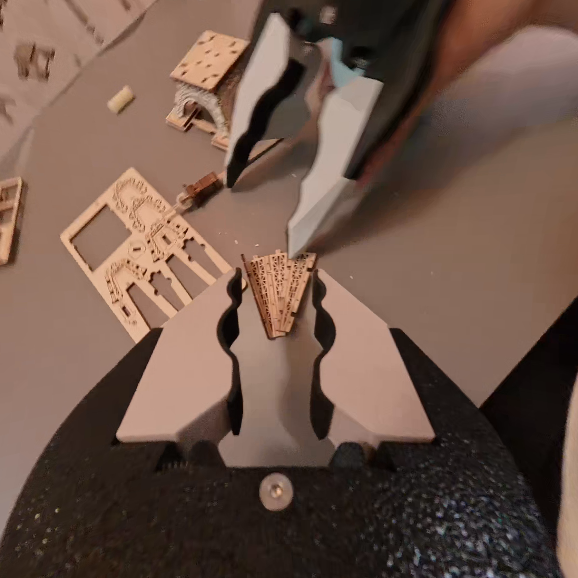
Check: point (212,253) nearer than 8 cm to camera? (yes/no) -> no
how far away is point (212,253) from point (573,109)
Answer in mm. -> About 259 mm apart.
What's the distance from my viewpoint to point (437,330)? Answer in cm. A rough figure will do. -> Maybe 17 cm.
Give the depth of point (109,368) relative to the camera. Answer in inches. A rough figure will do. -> Around 8 in.
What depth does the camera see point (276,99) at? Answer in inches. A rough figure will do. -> Its depth is about 7 in.
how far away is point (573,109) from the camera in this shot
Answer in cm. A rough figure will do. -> About 19 cm from the camera.
